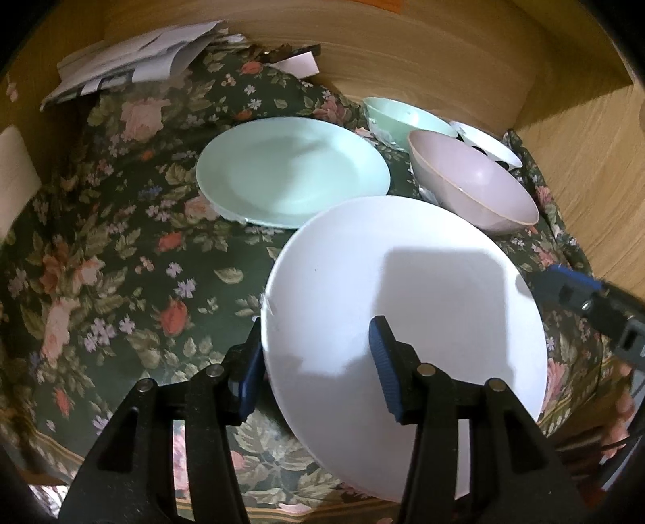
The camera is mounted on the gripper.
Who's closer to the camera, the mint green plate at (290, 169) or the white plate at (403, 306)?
white plate
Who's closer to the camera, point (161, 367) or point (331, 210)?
point (161, 367)
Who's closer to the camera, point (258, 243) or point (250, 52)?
point (258, 243)
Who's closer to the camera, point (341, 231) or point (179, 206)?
point (341, 231)
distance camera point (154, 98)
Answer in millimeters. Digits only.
168
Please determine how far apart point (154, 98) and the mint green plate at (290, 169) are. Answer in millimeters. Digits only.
172
